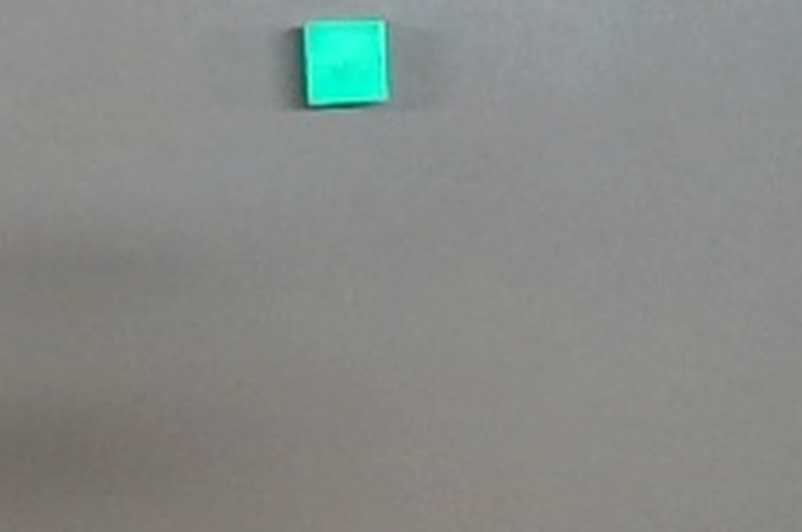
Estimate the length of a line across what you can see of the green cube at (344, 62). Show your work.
Physical span ≈ 3.8 cm
Edge pixels: (344, 19), (344, 106)
Span in the image = 106 − 19 = 87 px
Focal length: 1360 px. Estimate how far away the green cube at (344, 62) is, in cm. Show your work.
Depth = focal length × physical span ÷ span in the image = 1360 × 3.8 ÷ 87 = 59.4 cm
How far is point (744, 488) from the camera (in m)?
0.655
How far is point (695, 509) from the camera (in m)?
0.657
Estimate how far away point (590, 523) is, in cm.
65.8
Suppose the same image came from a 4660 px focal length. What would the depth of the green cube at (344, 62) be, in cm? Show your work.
Depth = focal length × physical span ÷ span in the image = 4660 × 3.8 ÷ 87 = 203.5 cm
